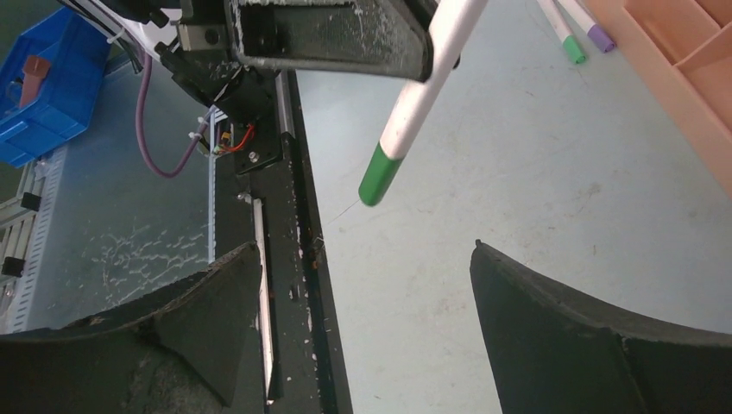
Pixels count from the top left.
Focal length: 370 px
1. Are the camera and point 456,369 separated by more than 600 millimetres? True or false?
false
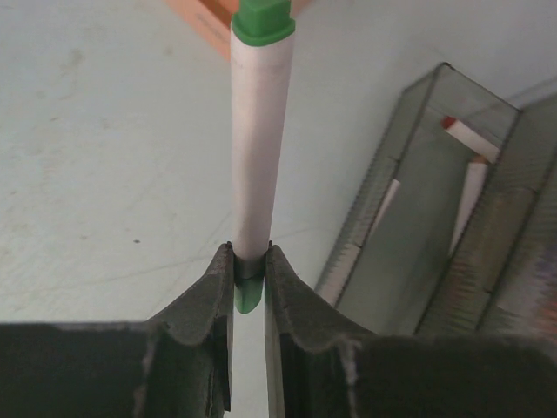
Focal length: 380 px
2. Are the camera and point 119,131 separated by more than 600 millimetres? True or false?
false
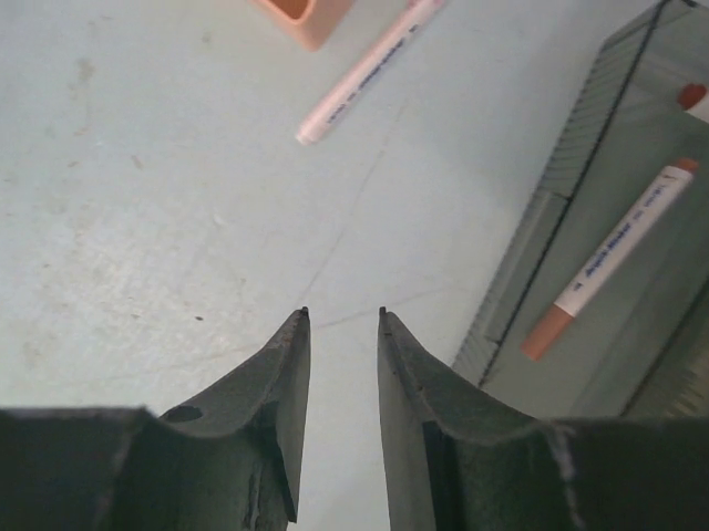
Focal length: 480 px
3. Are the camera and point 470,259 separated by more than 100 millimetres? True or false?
true
